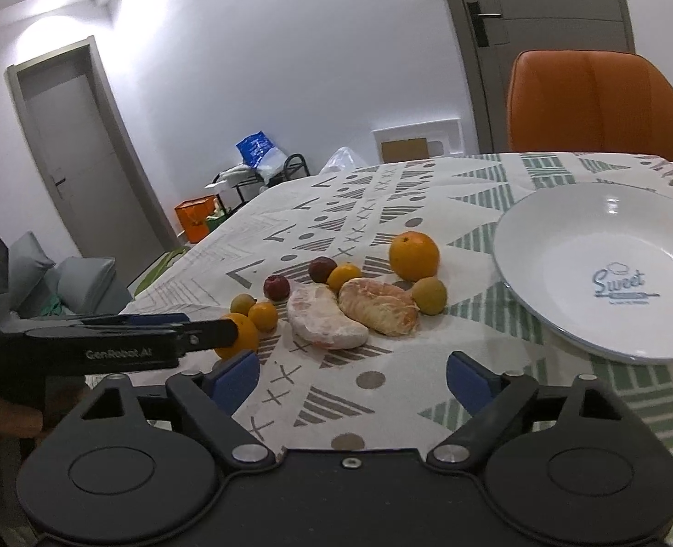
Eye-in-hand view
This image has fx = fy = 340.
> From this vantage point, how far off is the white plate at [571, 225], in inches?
9.5 inches
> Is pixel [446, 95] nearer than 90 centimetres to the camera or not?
no
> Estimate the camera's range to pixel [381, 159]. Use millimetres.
1722 millimetres
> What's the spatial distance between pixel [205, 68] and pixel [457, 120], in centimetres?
156.3 centimetres
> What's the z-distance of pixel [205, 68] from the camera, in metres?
1.785 metres
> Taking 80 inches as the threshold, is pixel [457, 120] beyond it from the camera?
no
